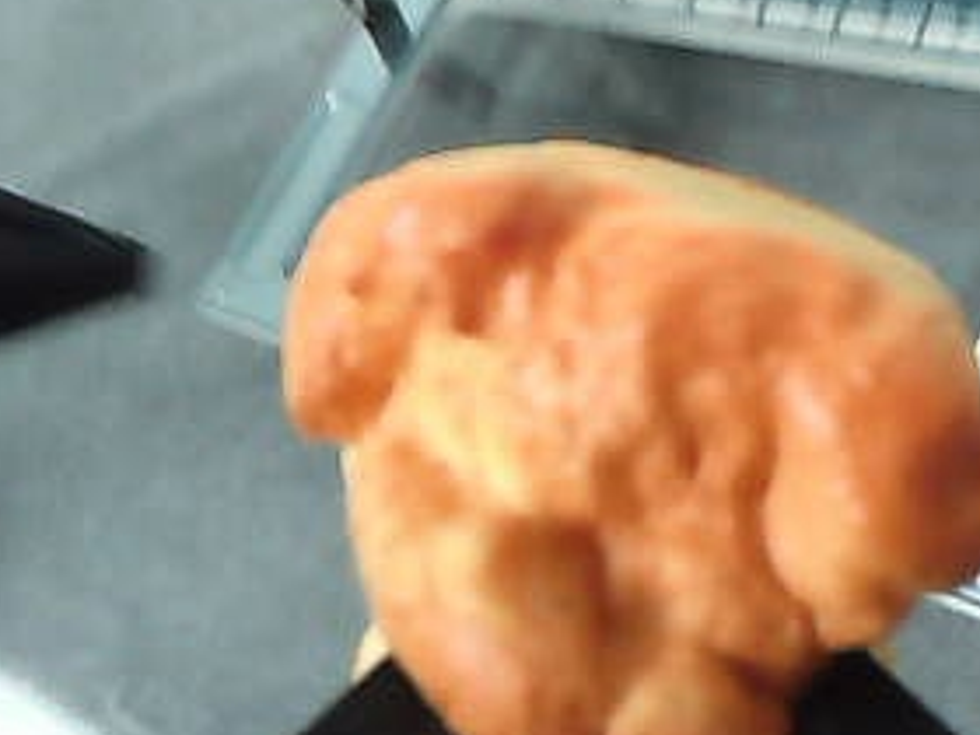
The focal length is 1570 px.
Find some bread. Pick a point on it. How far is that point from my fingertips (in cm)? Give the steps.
Where the fingertips would meet: at (629, 629), depth ≈ 12.3 cm
Bread: at (663, 421), depth ≈ 9.1 cm
Forward = object depth - fingertip depth = 9.1 - 12.3 = -3.2 cm
Right of the fingertips ≈ 0.2 cm
Down from the fingertips ≈ -2.0 cm
Straight-line distance = sqrt(forward^2 + right^2 + down^2) = sqrt((-3.2)^2 + 0.2^2 + (-2.0)^2) = 3.8 cm
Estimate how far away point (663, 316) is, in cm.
9.2
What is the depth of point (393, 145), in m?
0.563
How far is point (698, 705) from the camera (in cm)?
9.0
